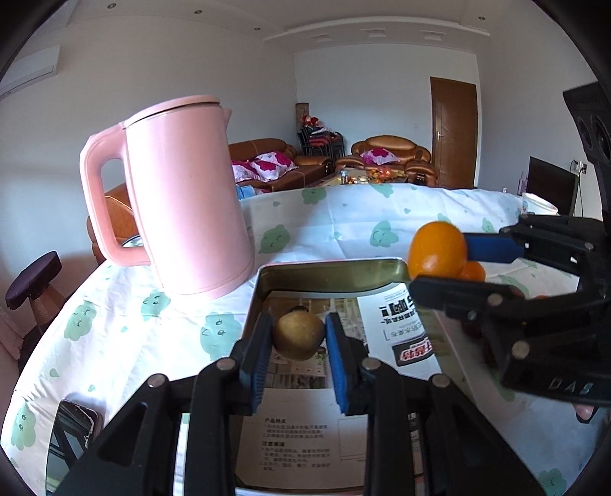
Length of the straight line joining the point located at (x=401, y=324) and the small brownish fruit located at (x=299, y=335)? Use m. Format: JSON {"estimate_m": 0.138}
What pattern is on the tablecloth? It is white with green cloud-like shapes printed on it.
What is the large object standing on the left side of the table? It is a pink electric kettle with a handle.
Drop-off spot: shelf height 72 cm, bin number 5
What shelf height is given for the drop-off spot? The shelf height is 72 cm.
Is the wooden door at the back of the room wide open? No
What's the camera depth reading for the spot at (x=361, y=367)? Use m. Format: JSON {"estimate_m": 0.076}
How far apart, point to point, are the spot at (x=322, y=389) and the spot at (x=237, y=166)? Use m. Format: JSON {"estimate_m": 2.446}
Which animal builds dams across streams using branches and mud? The beaver
